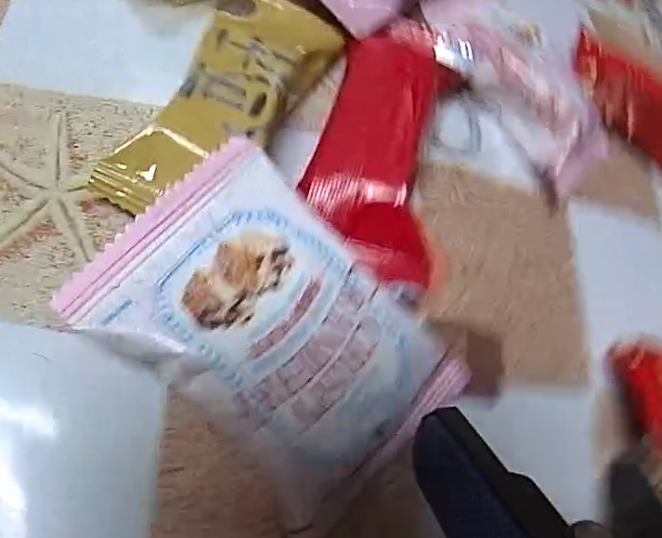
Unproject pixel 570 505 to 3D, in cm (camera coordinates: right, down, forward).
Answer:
(7.3, 6.6, 14.5)

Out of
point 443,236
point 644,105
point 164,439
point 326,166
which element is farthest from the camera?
point 644,105

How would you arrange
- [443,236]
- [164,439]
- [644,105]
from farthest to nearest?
[644,105], [443,236], [164,439]

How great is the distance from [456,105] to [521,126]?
23 mm

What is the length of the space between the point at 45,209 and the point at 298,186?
0.201 feet

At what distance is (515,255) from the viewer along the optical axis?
0.17m

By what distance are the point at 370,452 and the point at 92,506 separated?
0.201 ft

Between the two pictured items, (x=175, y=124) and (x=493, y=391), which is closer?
(x=175, y=124)

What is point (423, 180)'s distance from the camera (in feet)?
0.54

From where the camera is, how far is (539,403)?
15.3 centimetres

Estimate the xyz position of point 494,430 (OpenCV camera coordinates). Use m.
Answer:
(0.045, 0.042, 0.143)

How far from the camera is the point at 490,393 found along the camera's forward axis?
147 millimetres

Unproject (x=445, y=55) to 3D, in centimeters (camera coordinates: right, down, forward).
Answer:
(3.9, -6.6, 17.1)

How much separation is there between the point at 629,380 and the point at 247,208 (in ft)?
0.41

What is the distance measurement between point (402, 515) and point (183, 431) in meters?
0.06

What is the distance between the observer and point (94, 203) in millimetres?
126

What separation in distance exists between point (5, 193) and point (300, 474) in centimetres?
9.4

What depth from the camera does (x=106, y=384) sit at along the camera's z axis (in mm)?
112

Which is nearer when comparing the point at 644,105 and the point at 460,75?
the point at 460,75

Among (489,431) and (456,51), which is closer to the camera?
(489,431)

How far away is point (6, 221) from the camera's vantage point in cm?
11.6

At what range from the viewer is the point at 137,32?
0.15 metres

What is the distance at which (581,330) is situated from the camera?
168 mm
